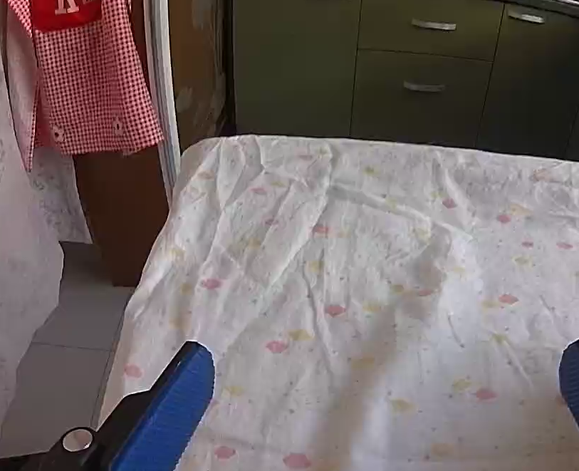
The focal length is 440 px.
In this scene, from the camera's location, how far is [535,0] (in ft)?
3.68

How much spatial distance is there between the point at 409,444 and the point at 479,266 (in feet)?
0.41

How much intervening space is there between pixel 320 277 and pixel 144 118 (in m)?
0.66

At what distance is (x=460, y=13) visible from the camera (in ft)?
3.90

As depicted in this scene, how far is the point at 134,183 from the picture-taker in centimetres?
94.2

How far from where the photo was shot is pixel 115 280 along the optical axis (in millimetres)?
1169

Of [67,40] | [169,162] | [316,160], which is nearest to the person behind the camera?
[316,160]

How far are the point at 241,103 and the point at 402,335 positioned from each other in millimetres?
1340

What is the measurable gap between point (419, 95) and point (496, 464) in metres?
1.39

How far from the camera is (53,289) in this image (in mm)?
889

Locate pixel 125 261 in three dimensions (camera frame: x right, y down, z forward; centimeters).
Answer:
(-43.9, 6.9, 111.3)

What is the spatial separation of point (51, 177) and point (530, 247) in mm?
1016

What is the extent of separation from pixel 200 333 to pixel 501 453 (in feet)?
0.49

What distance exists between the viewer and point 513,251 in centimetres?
25.4

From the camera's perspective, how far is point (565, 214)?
0.27 m

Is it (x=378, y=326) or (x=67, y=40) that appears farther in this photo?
(x=67, y=40)

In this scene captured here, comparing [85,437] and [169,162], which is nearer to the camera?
[85,437]

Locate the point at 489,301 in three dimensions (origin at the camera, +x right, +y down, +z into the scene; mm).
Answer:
(109, 37, 222)

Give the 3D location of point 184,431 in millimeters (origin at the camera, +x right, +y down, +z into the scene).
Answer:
(-27, 47, 98)

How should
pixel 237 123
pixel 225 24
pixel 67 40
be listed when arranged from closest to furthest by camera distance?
pixel 67 40 → pixel 225 24 → pixel 237 123

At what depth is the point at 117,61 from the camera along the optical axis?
0.71m

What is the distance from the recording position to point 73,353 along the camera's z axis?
101.5 cm

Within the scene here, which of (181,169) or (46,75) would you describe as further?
(46,75)
